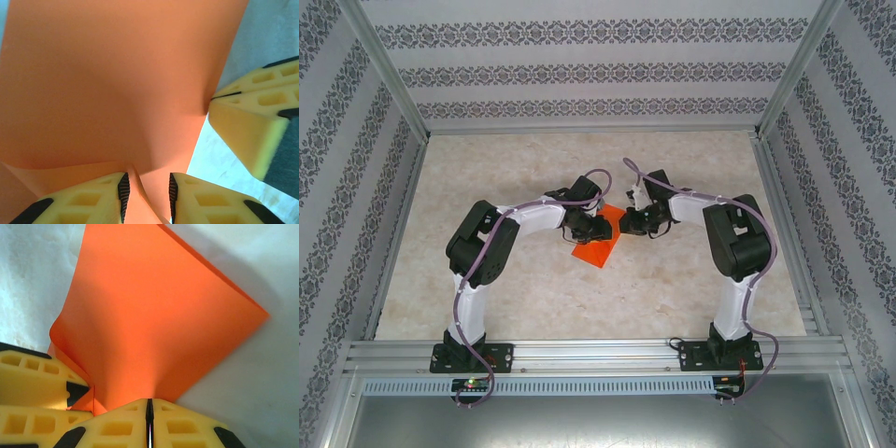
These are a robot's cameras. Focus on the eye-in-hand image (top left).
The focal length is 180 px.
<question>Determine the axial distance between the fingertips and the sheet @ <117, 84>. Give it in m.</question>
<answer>0.006 m in the pointing direction.</answer>
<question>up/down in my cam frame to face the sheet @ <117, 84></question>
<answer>Go up to aim at the sheet @ <117, 84>.</answer>
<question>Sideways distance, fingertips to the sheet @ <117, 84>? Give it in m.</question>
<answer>Looks like 0.013 m left.</answer>
